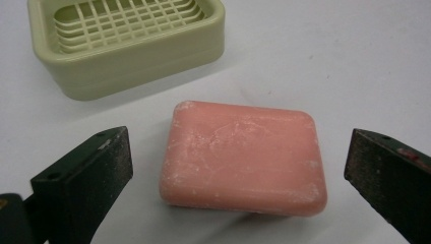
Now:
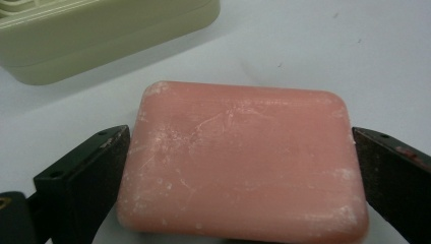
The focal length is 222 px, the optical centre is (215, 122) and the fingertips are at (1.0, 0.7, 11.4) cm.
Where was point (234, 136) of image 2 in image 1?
[239, 138]
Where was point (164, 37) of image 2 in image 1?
[182, 68]
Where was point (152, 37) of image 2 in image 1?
[174, 68]
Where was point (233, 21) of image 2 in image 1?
[234, 58]
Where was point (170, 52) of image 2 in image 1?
[186, 79]
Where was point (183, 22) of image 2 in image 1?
[197, 58]
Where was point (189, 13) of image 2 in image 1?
[202, 52]
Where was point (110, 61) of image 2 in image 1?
[139, 84]
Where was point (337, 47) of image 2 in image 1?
[312, 80]
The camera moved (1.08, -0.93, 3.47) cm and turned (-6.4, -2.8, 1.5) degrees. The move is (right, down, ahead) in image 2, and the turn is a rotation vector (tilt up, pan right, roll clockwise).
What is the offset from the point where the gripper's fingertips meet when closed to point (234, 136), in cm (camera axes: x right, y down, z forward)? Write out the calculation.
Same point in image 1: (239, 138)
Lens distortion: small
With the camera's turn undone = (239, 138) rotated by (6.4, 2.8, -1.5) degrees = (250, 112)
Shift in y = 112 - 136 = -24 px
Pixels from centre = 112 - 122 = -10 px
Depth = (focal length × move down - pixels from centre × move ahead) / shift = (222 × (-0.93) - (-10) × 3.47) / (-24) = (-206.46 - (-34.7)) / (-24) = -171.76 / (-24) = 7.2 cm
Right of the camera = (x - centre x) × depth / focal length = (234 - 215) × 7.2 / 222 = 0.6 cm
Down from the camera = (y - centre y) × depth / focal length = (136 - 122) × 7.2 / 222 = 0.5 cm
Offset = (right, down, depth) - fingertips = (0.6, 0.5, 7.2) - (1.0, 0.7, 11.4) = (-0.4, -0.2, -4.2) cm
Would closing now pinch that exact spot? maybe
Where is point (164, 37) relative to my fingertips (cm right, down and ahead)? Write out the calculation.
Same point in image 1: (182, 68)
Lens distortion: small
With the camera's turn undone = (182, 68) rotated by (6.4, 2.8, -1.5) degrees = (190, 42)
Shift in x = 190 - 164 = 26 px
Pixels from centre = 190 - 215 = -25 px
Depth = (focal length × move right - pixels from centre × move ahead) / shift = (222 × 1.08 - (-25) × 3.47) / 26 = (239.76 - (-86.75)) / 26 = 326.51 / 26 = 12.6 cm
Right of the camera = (x - centre x) × depth / focal length = (164 - 215) × 12.6 / 222 = -2.9 cm
Down from the camera = (y - centre y) × depth / focal length = (37 - 122) × 12.6 / 222 = -4.8 cm
Offset = (right, down, depth) - fingertips = (-2.9, -4.8, 12.6) - (1.0, 0.7, 11.4) = (-3.9, -5.5, 1.2) cm
Would closing now pinch that exact spot? no
